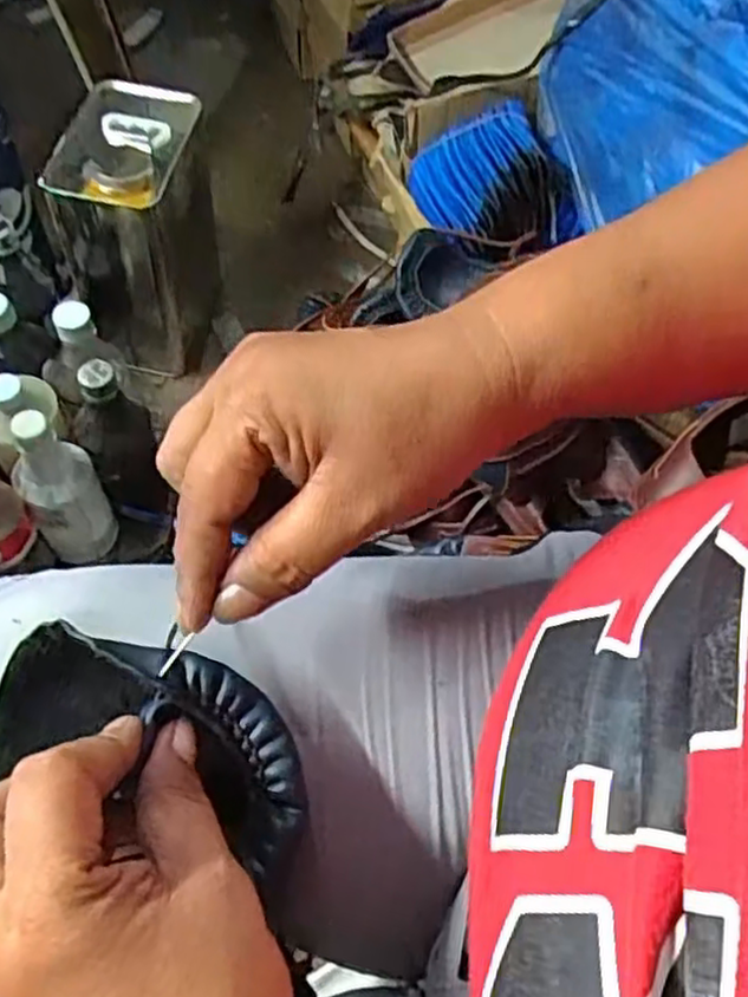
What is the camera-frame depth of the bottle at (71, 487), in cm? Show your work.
Edges: (18, 413), (103, 560)
Actual size across the view ≈ 15.1 cm
Size in the image = √((103 − 18)² + (560 − 413)²) = 170 px
Focal length ≈ 840 px
Distance = focal length × actual size ÷ size in the image = 840 × 15.1 ÷ 170 = 74.6 cm
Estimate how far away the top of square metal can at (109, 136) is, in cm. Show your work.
Edges: (40, 187), (198, 99)
Actual size across the view ≈ 16.4 cm
Size in the image = √((198 − 40)² + (187 − 99)²) = 181 px
Distance = focal length × actual size ÷ size in the image = 840 × 16.4 ÷ 181 = 76.1 cm
